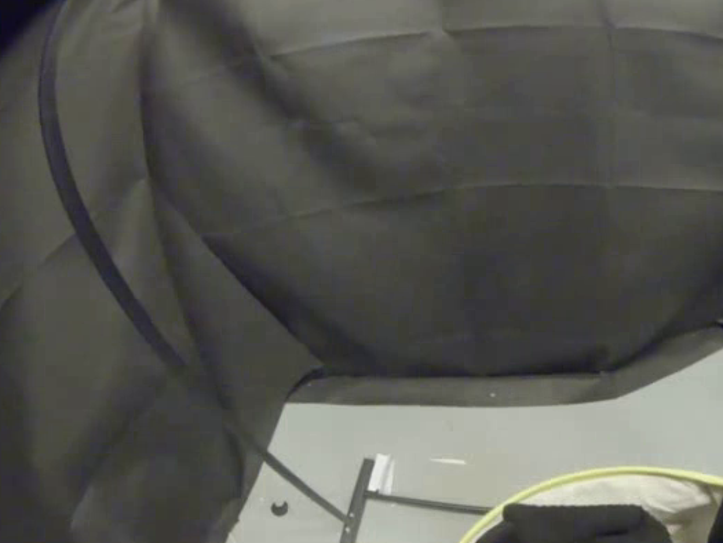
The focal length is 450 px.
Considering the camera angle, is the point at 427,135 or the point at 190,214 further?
the point at 190,214

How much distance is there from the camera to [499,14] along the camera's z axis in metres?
0.627

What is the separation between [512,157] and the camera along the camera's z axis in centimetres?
74.7

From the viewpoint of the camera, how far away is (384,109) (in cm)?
77.0

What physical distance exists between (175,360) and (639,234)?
840 mm

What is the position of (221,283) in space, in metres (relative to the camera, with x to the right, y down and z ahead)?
(-0.341, 0.018, 1.017)

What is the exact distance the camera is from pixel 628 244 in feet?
2.489

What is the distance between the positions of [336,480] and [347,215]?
0.671 m

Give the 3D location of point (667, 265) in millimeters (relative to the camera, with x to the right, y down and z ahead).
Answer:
(627, -34, 758)

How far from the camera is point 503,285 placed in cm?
88.5

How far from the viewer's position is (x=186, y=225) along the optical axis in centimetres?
94.1

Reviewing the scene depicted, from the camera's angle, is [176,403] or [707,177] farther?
[176,403]

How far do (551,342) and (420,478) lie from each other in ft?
1.538

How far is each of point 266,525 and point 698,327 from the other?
1.239 metres

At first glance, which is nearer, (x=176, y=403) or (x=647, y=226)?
(x=647, y=226)

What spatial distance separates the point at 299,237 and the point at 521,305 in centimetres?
51.2

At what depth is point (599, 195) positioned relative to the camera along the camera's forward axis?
72.9 cm

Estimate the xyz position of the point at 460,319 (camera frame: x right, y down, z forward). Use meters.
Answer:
(0.221, 0.121, 0.960)

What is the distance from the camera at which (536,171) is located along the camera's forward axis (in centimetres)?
74.6

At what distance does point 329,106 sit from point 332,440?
85.5 centimetres

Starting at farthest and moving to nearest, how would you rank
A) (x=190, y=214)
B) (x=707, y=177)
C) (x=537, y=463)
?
(x=190, y=214), (x=537, y=463), (x=707, y=177)

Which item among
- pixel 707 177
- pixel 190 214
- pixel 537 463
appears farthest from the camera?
pixel 190 214

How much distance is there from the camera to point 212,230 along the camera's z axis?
0.993 m
